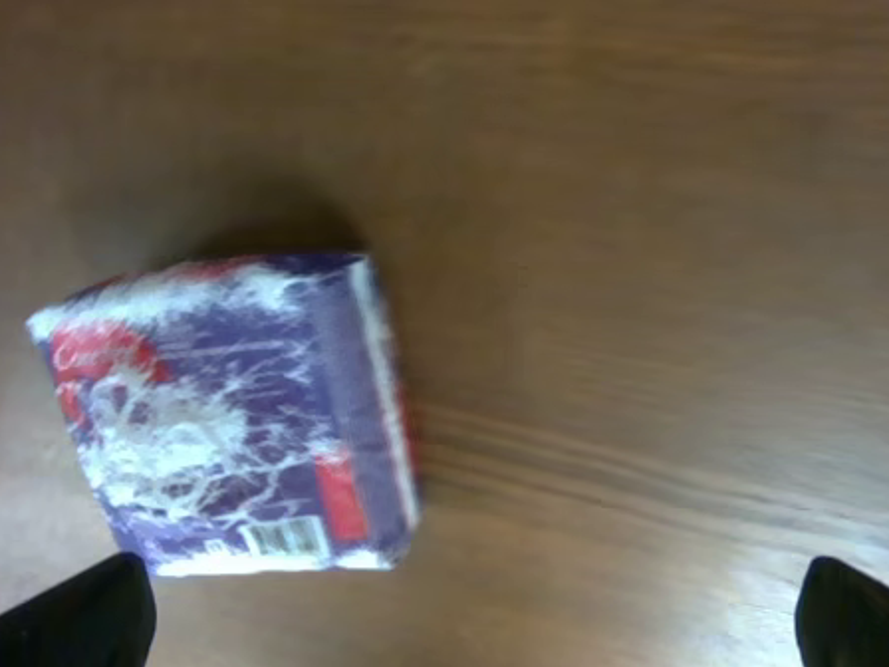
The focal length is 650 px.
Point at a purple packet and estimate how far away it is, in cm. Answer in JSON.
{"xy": [221, 360], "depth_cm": 22.5}
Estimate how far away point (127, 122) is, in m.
0.273
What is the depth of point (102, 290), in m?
0.242
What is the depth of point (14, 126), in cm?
28.6
